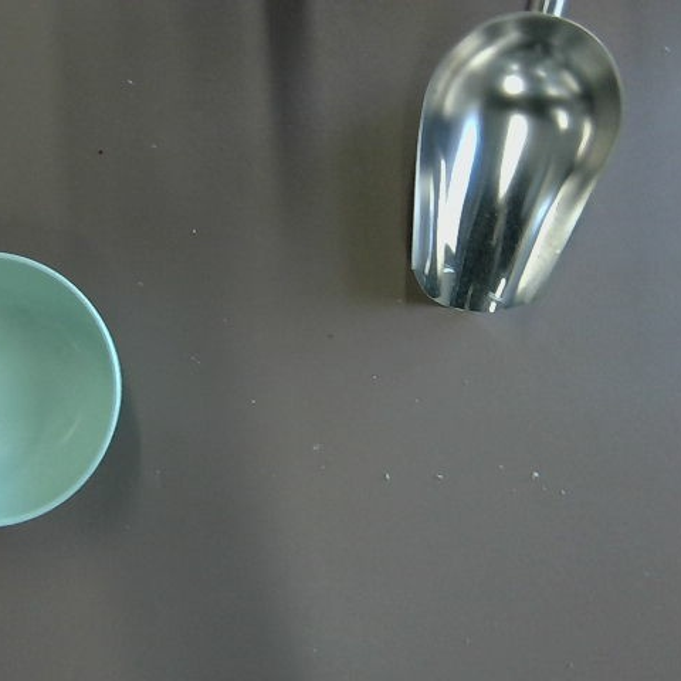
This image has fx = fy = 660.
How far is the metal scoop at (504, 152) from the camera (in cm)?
34.4
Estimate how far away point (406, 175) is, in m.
0.370
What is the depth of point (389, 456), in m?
0.369
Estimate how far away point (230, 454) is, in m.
0.373
